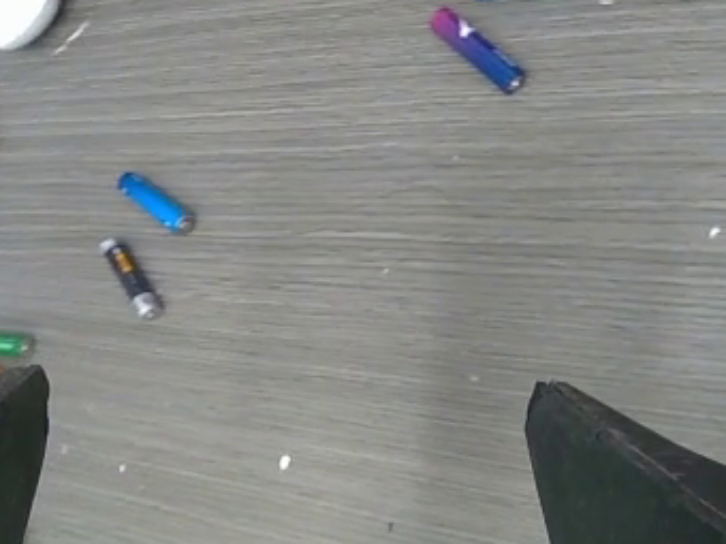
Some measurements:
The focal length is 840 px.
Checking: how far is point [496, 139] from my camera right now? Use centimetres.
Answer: About 30.9 centimetres.
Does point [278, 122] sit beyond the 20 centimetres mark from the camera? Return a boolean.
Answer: True
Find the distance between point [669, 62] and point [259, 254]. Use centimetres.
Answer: About 16.7 centimetres.
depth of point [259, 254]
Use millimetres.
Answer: About 342 millimetres.
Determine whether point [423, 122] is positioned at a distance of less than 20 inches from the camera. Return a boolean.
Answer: True
